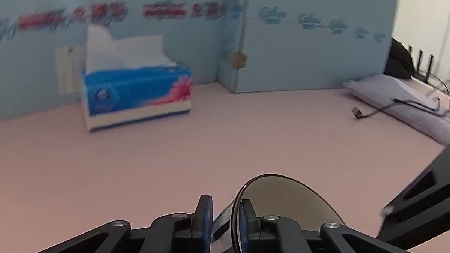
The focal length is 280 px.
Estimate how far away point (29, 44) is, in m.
0.323
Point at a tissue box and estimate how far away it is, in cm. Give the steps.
Pixel: (146, 93)
Opposite edges: (133, 69), (143, 120)
Apparent size = √((143 − 133)² + (120 − 69)²) = 52 px
Physical size ≈ 7.3 cm
Distance = focal length × physical size ÷ apparent size = 280 × 7.3 ÷ 52 = 39.3 cm
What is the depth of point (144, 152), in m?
0.326
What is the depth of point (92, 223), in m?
0.221
